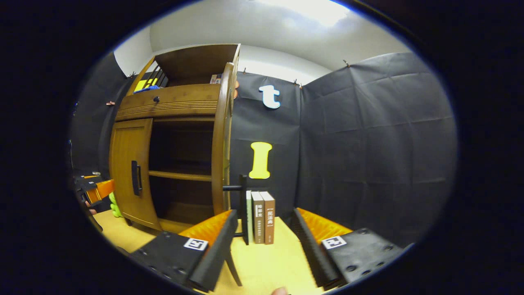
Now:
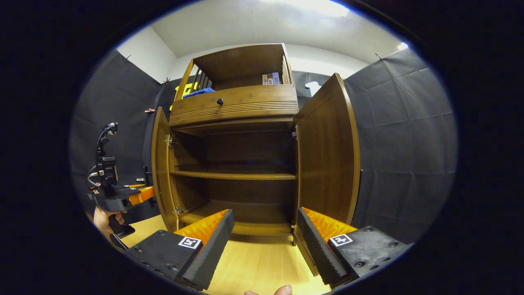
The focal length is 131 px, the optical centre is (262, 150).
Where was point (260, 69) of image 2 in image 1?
[214, 68]
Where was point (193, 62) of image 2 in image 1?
[154, 59]
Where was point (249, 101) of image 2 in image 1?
[181, 100]
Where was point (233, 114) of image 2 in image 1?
[164, 112]
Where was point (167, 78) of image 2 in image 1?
[133, 72]
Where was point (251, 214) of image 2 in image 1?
[185, 216]
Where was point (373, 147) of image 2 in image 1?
[322, 154]
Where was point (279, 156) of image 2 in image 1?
hidden
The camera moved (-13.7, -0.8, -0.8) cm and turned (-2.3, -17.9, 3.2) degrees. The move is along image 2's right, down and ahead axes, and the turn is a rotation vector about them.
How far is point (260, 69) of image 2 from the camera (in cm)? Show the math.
Match in image 1: (214, 68)
Lens distortion: too large to triangulate
Depth ≈ 79.1 cm
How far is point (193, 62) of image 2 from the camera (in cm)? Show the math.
Match in image 1: (154, 59)
Lens distortion: too large to triangulate
Depth ≈ 58.3 cm
